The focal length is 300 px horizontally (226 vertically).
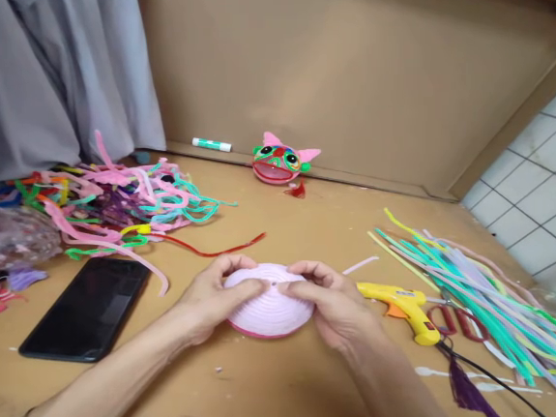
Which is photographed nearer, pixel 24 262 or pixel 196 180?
pixel 24 262

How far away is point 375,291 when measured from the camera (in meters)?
0.417

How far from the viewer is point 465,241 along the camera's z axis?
66.6cm

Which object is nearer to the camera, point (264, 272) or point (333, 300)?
point (333, 300)

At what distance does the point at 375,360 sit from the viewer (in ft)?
0.751

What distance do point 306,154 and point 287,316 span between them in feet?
1.633

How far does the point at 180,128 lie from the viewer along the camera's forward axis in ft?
2.559

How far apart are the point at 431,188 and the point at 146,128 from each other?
701mm

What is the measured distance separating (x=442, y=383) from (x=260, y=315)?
0.248 m

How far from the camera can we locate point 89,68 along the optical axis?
1.343ft

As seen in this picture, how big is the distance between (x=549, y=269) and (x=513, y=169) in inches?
12.25

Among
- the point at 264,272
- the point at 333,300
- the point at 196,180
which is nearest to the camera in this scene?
the point at 333,300

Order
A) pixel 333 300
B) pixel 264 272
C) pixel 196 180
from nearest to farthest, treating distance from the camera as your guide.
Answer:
1. pixel 333 300
2. pixel 264 272
3. pixel 196 180

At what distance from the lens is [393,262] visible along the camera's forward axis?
0.520 metres

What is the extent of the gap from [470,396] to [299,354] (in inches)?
7.87

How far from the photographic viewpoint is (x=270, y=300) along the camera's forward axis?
0.274m

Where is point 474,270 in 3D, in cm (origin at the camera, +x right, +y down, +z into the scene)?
(32.5, 13.9, 51.2)

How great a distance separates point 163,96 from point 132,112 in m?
0.227

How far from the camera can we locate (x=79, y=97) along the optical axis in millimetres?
428

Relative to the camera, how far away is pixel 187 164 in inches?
28.69

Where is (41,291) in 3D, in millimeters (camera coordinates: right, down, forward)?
(-275, 126, 312)

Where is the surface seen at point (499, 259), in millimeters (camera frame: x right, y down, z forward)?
(447, 143, 638)
